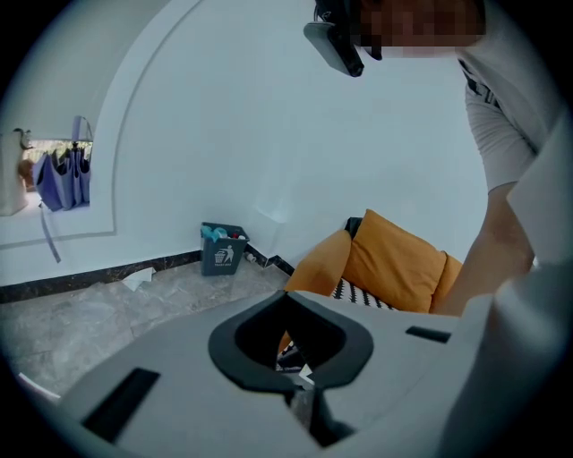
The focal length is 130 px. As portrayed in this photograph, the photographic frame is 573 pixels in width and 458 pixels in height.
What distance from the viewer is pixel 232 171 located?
72.2 centimetres

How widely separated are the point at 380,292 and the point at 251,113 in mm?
1108

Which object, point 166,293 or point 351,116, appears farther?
point 351,116

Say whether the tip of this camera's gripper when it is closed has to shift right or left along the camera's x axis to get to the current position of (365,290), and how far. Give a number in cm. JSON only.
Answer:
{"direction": "right", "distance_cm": 36.2}

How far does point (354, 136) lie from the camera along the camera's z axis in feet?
2.323

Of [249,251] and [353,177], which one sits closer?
[353,177]

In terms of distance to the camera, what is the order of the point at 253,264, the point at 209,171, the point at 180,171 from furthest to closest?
the point at 253,264 > the point at 209,171 > the point at 180,171

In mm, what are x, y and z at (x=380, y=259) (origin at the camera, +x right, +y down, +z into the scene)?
(428, 145, 532)

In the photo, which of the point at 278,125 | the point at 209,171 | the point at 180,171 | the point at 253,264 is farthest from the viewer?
the point at 253,264

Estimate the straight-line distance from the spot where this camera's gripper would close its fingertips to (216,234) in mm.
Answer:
692

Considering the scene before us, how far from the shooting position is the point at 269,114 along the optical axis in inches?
26.57

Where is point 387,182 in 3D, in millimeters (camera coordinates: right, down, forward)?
(597, -266, 664)

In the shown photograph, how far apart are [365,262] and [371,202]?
1.253ft

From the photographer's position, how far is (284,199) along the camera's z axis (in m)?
0.977

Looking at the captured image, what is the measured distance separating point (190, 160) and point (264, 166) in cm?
51.4

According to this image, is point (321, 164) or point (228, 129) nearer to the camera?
point (228, 129)

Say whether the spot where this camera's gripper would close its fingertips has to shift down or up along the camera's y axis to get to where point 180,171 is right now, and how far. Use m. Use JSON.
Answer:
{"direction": "up", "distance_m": 0.305}

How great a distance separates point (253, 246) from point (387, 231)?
91.9 centimetres

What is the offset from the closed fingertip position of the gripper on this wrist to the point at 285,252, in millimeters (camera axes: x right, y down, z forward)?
(-11, 132, 889)

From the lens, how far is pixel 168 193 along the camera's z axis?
496 mm

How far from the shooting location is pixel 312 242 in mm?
907

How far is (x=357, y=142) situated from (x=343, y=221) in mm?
514

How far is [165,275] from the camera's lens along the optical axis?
59.0 centimetres

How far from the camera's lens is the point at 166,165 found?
1.372ft

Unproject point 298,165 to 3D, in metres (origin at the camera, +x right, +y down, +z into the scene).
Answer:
(0.092, -0.439, 0.902)

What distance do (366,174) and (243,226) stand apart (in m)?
0.952

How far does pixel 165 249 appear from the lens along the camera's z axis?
0.601 m
